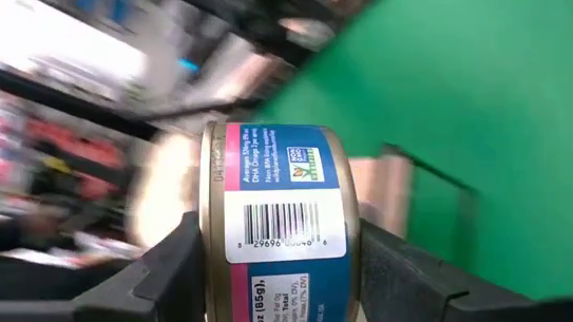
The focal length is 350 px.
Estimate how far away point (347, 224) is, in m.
0.098
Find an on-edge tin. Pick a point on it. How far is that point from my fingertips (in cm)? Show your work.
Where the fingertips would meet: pixel (278, 232), depth ~ 10.9 cm
On-edge tin: pixel (279, 201), depth ~ 9.8 cm
Forward = object depth - fingertip depth = 9.8 - 10.9 = -1.1 cm
Right of the fingertips ~ -0.1 cm
Down from the fingertips ~ -1.1 cm
Straight-line distance = sqrt(forward**2 + right**2 + down**2) = sqrt((-1.1)**2 + (-0.1)**2 + (-1.1)**2) = 1.6 cm
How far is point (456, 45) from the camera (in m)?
0.476
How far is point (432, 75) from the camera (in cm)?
49.0
